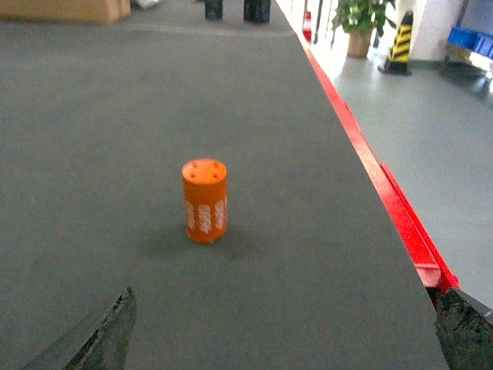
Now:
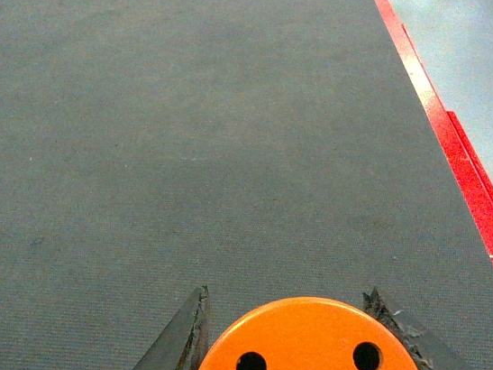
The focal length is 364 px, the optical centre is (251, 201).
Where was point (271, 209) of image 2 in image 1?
[238, 234]
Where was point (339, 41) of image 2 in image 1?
[295, 116]
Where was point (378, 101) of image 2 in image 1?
[326, 158]
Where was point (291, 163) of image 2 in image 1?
[255, 202]
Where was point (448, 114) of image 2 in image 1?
[382, 167]
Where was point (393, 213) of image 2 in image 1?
[337, 236]
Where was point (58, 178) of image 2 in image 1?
[57, 213]
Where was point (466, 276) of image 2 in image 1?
[396, 279]
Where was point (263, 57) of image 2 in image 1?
[232, 127]
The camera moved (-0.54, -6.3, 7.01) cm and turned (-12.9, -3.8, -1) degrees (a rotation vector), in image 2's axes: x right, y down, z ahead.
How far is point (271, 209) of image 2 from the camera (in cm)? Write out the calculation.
Same point in image 1: (238, 234)
Lens distortion: small
With the camera's turn undone = (238, 234) rotated by (12.9, 3.8, 1) degrees = (262, 152)
Parallax in y = 152 - 209 = -57 px
Pixels from centre = 152 - 201 = -49 px
Depth = (focal length · move down - pixels from centre · move ahead) / parallax = (364 · (-6.3) - (-49) · 7.01) / (-57) = (-2293.2 - (-343.49)) / (-57) = -1949.71 / (-57) = 34.2 cm
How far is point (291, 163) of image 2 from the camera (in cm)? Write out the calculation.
Same point in image 1: (255, 202)
Lens distortion: small
With the camera's turn undone = (255, 202) rotated by (12.9, 3.8, 1) degrees = (280, 119)
Parallax in y = 119 - 163 = -44 px
Pixels from centre = 119 - 201 = -82 px
Depth = (focal length · move down - pixels from centre · move ahead) / parallax = (364 · (-6.3) - (-82) · 7.01) / (-44) = (-2293.2 - (-574.82)) / (-44) = -1718.38 / (-44) = 39.1 cm
